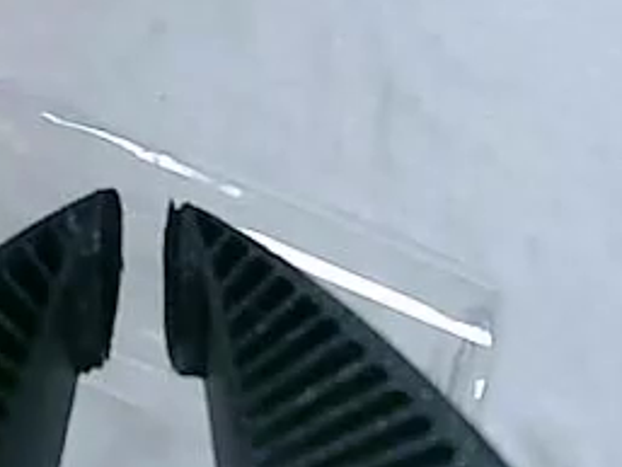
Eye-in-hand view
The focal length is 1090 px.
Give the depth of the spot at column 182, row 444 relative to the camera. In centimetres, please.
19.0 cm
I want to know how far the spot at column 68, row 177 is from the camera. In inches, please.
8.0 in
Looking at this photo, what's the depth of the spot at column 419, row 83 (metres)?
0.238 m
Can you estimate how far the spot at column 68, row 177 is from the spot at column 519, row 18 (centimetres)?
11.4 cm
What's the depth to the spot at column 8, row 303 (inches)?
4.5 in
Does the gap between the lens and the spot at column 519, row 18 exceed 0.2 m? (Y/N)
Y
